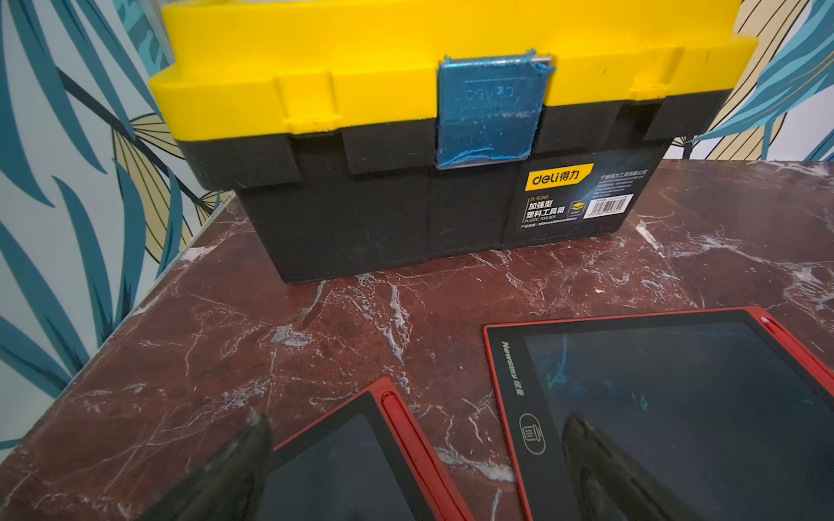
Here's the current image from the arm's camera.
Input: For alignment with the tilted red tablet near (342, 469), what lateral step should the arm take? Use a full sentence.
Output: Seen from the wrist camera, the tilted red tablet near (342, 469) is offset from the fingertips by 0.041 meters to the left.
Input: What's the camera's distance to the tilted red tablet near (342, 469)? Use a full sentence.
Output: From the lens, the tilted red tablet near (342, 469) is about 0.162 meters away.
